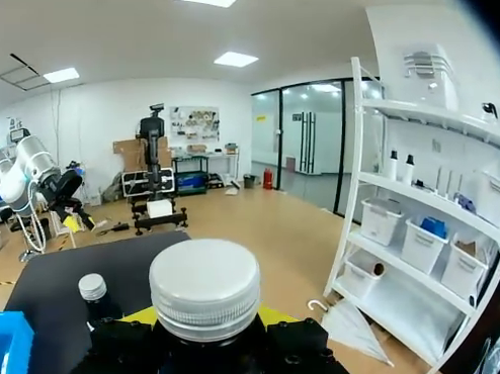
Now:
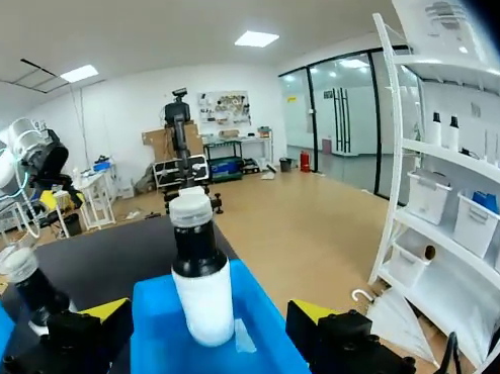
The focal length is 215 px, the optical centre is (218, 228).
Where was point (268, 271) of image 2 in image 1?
hidden
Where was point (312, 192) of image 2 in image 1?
[273, 209]
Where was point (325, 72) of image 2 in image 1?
[297, 93]
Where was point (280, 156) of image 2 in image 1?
[244, 172]
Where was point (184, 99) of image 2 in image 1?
[160, 114]
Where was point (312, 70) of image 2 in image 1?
[284, 91]
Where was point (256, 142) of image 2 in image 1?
[222, 157]
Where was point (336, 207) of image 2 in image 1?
[295, 225]
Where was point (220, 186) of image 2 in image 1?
[185, 200]
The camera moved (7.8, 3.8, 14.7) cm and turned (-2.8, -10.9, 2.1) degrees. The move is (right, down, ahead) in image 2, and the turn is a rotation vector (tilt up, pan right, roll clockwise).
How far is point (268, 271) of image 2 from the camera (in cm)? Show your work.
Match in image 1: hidden, so can't triangulate
Estimated depth ≈ 160.2 cm
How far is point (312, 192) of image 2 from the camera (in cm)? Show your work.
Match in image 1: (273, 209)
Lens distortion: too large to triangulate
Estimated depth ≈ 298.6 cm
